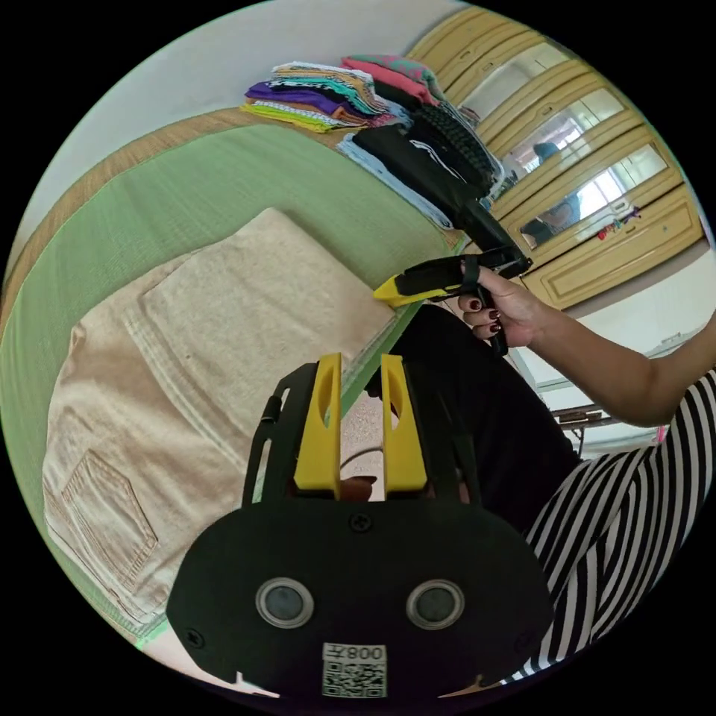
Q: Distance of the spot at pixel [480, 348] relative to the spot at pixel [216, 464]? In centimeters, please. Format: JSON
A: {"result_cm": 46.3}
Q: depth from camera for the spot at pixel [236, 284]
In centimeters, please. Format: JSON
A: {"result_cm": 26.5}
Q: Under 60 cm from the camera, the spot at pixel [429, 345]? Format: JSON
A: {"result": true}
